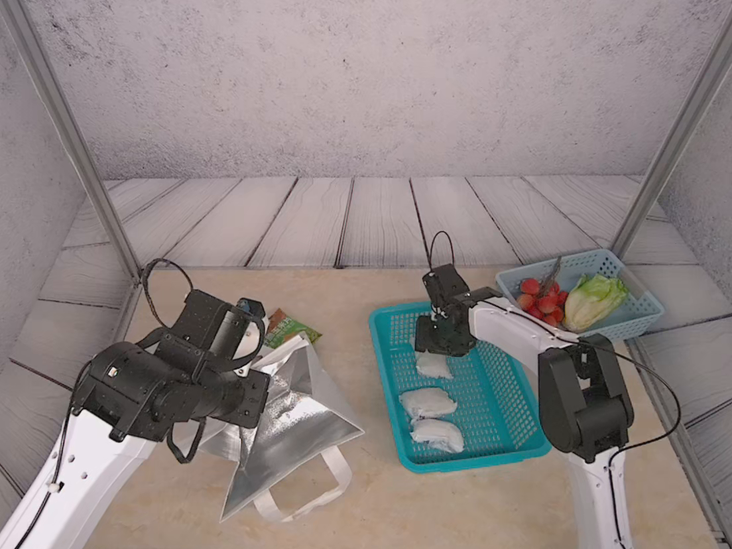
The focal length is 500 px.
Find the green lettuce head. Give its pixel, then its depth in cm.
(593, 298), 108.6 cm
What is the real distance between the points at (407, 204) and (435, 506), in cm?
63.5
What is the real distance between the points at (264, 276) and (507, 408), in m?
0.65
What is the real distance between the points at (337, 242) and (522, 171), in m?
0.44
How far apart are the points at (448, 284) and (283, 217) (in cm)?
47.0
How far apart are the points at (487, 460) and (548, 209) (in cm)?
62.7
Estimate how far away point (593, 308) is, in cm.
106.8
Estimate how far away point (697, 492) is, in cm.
89.4
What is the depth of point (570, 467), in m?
0.62
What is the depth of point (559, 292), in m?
1.15
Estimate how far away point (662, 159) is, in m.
1.02
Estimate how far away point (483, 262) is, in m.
1.27
